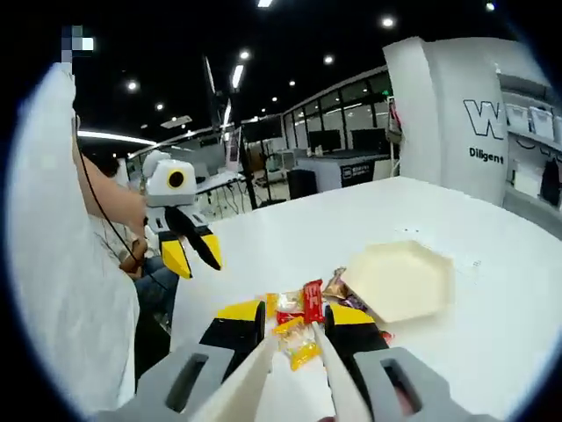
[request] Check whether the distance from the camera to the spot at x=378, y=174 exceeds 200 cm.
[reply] Yes
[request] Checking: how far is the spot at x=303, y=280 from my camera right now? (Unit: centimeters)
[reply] The depth is 34.9 cm.
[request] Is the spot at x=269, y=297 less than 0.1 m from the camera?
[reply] No
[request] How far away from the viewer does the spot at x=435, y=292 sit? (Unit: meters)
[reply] It's 0.233 m away.
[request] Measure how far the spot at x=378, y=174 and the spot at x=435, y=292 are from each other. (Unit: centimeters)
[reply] Roughly 250.8 cm in a straight line.
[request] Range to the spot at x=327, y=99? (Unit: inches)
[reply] That's 165.6 in.
